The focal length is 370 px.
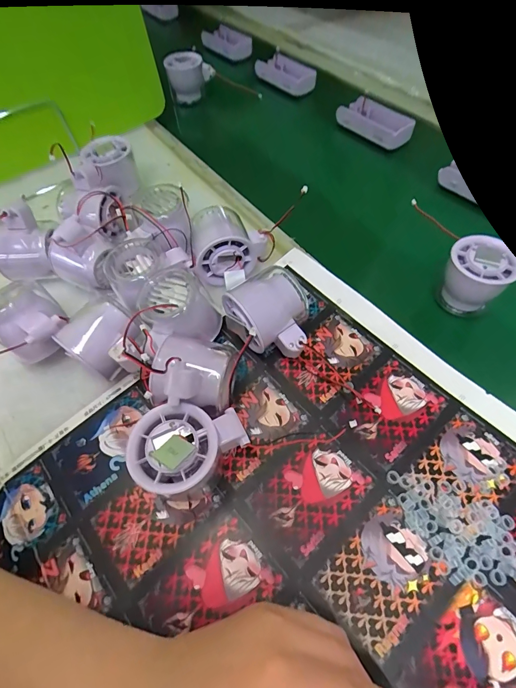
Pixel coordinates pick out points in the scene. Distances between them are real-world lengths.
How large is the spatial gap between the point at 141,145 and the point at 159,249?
230 millimetres

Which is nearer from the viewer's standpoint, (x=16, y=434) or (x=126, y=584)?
(x=126, y=584)

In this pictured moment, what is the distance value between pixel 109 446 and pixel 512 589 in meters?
0.297

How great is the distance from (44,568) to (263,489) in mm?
160

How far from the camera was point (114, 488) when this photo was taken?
280mm

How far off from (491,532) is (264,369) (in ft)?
0.655

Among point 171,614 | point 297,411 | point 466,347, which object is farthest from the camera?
point 466,347

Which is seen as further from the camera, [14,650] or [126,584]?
[126,584]

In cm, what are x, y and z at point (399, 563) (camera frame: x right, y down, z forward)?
(9.4, 14.6, 24.3)

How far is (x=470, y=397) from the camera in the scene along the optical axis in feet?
0.984

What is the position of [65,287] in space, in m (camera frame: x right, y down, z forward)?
(-0.207, -0.060, 0.393)

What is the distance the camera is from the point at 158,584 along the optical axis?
0.795ft

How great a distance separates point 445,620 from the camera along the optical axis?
0.741 feet

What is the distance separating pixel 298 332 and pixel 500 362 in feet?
0.922

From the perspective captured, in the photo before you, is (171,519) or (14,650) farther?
(171,519)

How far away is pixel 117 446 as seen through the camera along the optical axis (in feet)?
0.970

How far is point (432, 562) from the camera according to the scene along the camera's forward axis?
0.241 meters

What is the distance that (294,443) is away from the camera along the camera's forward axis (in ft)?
0.951

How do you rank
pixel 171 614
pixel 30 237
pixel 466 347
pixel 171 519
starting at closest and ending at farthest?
pixel 171 614 → pixel 171 519 → pixel 30 237 → pixel 466 347

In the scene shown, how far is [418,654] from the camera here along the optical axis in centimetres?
21.8

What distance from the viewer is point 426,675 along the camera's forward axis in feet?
0.697

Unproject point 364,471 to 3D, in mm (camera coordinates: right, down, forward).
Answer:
(80, 96, 276)

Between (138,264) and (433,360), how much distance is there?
0.286 m
